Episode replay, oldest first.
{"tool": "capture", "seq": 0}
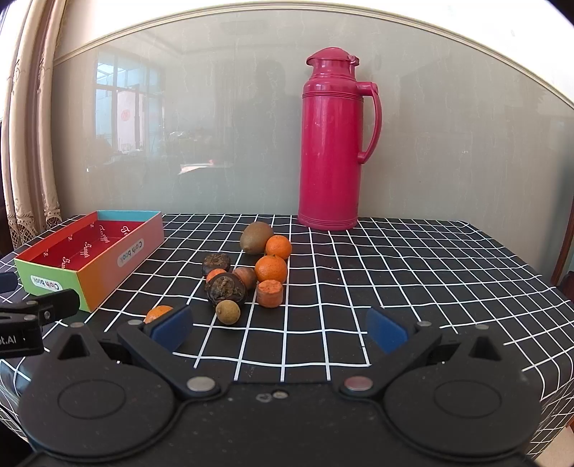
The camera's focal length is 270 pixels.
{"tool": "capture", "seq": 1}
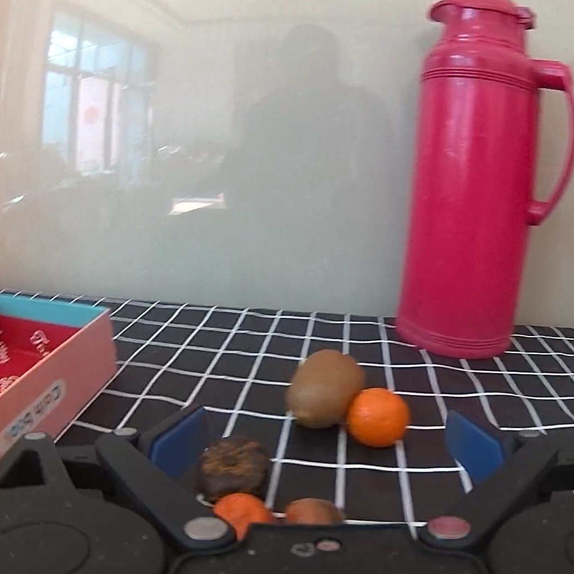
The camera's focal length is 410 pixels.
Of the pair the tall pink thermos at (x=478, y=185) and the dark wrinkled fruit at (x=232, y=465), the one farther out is the tall pink thermos.
